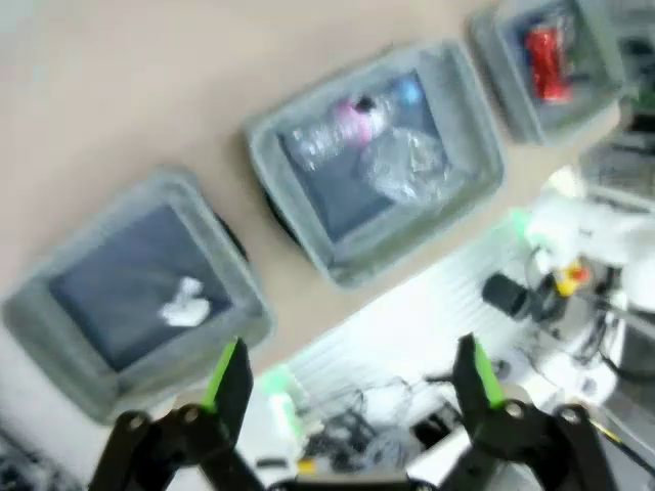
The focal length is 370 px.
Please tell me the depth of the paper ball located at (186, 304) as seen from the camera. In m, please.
0.423
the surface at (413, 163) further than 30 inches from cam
No
